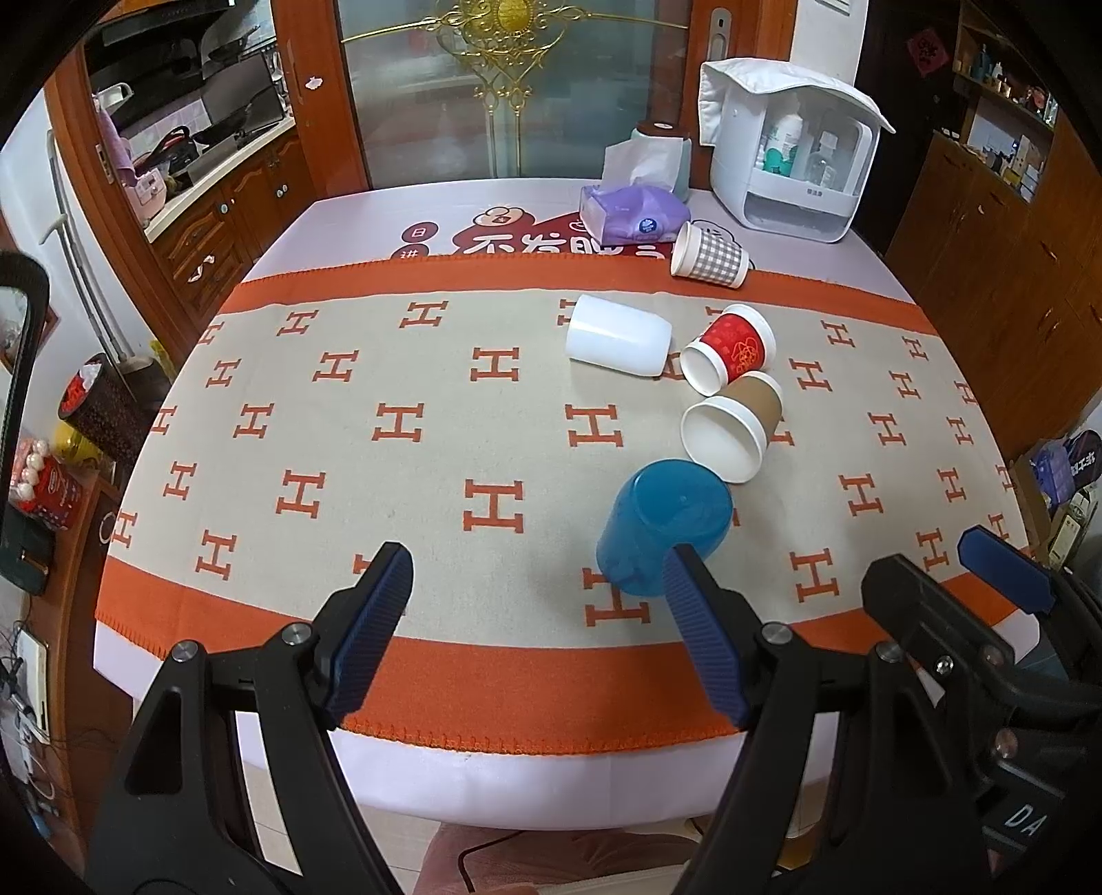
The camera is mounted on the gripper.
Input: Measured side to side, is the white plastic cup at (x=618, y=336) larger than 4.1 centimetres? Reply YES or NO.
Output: YES
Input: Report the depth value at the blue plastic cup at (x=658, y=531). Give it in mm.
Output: Approximately 217 millimetres.
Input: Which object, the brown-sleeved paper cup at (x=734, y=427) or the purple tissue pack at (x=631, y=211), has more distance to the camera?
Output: It's the purple tissue pack.
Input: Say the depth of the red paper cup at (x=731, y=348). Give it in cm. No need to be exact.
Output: The red paper cup at (x=731, y=348) sits about 36 centimetres away.
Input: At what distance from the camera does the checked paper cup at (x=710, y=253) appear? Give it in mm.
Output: I'd estimate 458 millimetres.
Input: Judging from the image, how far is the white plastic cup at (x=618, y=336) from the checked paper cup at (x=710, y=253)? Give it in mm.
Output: Straight line: 206 millimetres.
